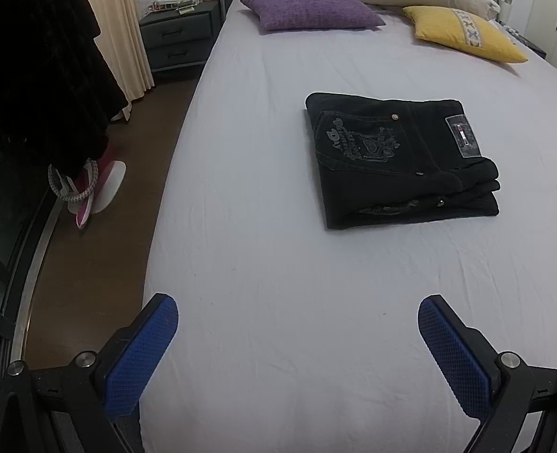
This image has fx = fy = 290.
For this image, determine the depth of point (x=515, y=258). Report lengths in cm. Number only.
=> 26.2
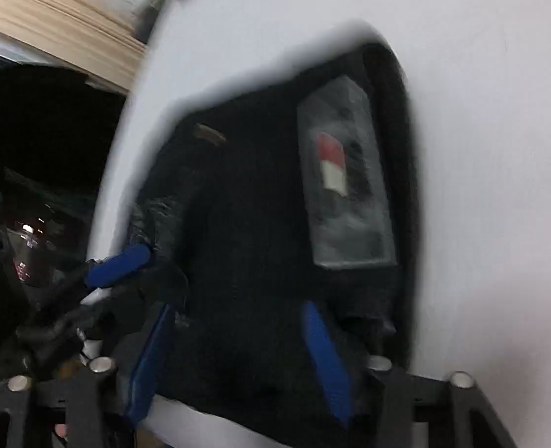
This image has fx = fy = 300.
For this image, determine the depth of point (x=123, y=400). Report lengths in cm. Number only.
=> 5.9
